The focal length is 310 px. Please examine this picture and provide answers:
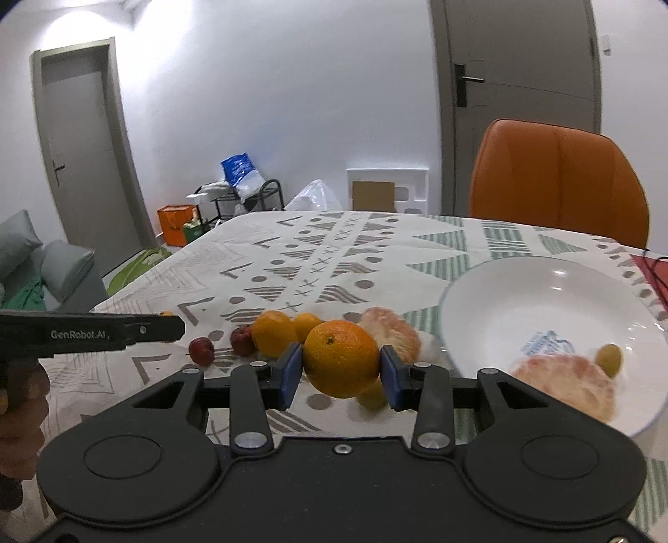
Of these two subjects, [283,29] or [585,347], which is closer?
[585,347]

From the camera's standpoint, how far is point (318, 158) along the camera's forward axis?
175.0 cm

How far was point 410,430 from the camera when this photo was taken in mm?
177

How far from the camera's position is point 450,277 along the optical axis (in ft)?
1.032

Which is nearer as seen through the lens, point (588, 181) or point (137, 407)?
point (137, 407)

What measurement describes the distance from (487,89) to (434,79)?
0.270m

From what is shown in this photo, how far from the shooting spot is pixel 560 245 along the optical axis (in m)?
0.354

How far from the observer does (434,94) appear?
1342 millimetres

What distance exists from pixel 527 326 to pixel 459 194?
4.871 feet

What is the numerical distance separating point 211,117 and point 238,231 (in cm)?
182.8

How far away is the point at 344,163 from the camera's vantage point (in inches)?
67.65

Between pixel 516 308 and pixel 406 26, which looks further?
pixel 406 26

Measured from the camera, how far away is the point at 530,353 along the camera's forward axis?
211mm

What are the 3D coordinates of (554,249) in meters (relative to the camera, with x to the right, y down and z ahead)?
(0.280, -0.035, 0.345)

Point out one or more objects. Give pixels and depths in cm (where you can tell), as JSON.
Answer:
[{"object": "grey sofa", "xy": [50, 267]}, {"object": "orange chair", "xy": [560, 179], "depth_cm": 56.7}, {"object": "small yellow-green fruit", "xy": [608, 358]}, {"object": "white bowl", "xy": [542, 287], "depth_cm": 25.5}]

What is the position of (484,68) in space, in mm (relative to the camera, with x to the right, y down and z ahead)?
(693, -1021, 1168)

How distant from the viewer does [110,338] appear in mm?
131

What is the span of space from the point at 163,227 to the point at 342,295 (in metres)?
2.616
